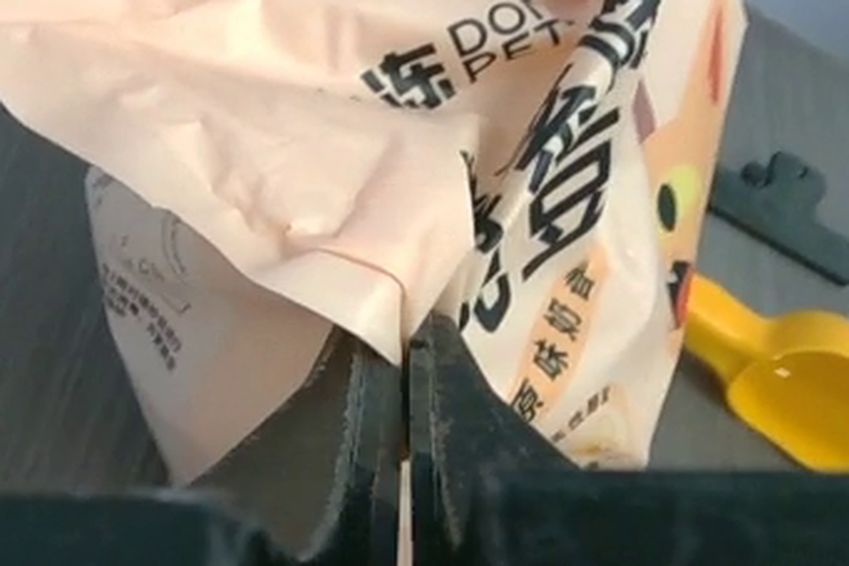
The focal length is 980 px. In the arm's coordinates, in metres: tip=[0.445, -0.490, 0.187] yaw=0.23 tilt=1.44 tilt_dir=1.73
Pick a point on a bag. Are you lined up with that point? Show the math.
Bag: pixel (361, 127)
Spot straight below the gripper: (399, 328)
Offset right in the picture: about -0.011 m
Offset up in the picture: about 0.028 m
Picture right, in the arm's axes = (cos(yaw), sin(yaw)) = (cos(0.23), sin(0.23)) = (0.974, 0.228)
Picture up, in the arm's axes = (-sin(yaw), cos(yaw)) = (-0.228, 0.974)
Move = offset right * picture right + offset up * picture up = -0.011 * (0.974, 0.228) + 0.028 * (-0.228, 0.974) = (-0.017, 0.025) m
Goal = tip + move = (0.445, -0.490) + (-0.017, 0.025) = (0.428, -0.465) m
Length of the move = sqrt((-0.017)^2 + 0.025^2) = 0.030 m
Lined up (within 0.02 m)? 0.030 >= 0.02, so no
